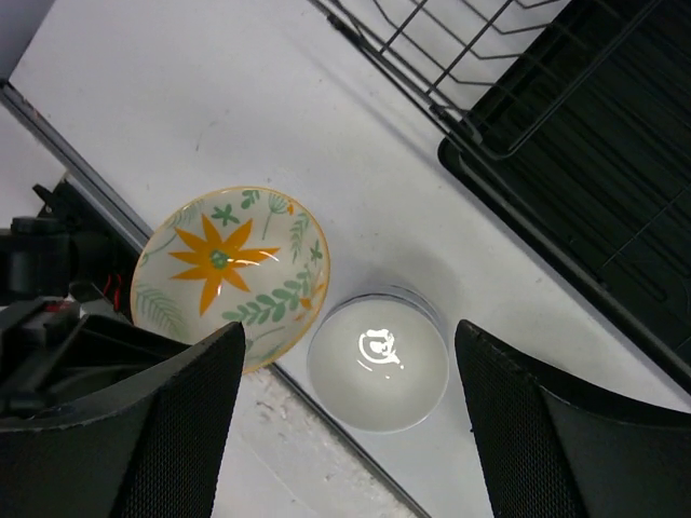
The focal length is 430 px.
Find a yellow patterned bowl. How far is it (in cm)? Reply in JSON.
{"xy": [241, 256], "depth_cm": 29.1}
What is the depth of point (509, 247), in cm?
42.9
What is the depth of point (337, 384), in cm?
37.9
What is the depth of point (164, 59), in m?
0.49
